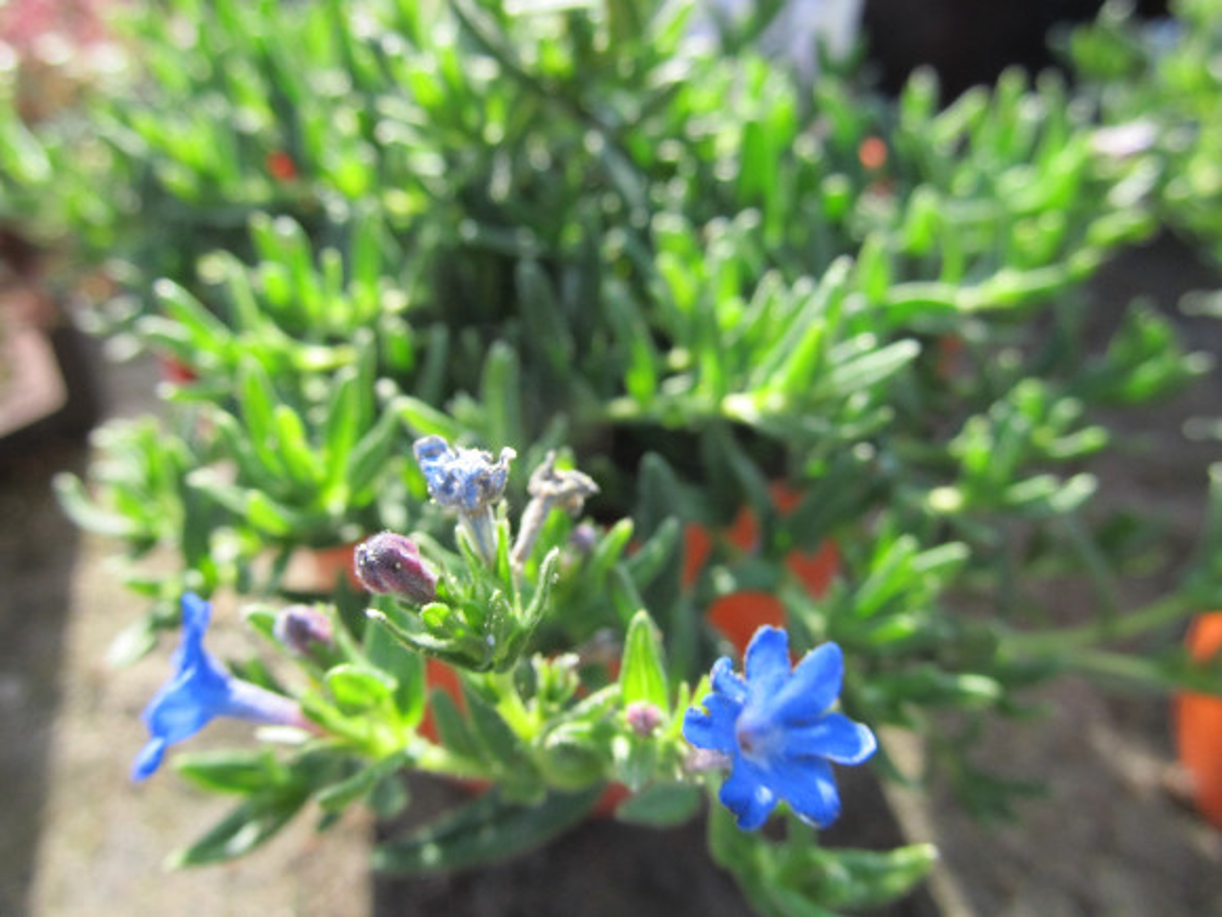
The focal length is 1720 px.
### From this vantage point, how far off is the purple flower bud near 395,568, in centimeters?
about 12.1cm

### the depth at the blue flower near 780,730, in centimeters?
about 12.2cm

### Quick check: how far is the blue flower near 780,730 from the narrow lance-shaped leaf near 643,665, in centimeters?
about 1.5cm

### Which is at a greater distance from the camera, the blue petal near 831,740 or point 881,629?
point 881,629

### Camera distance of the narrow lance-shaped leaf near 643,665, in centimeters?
about 13.3cm

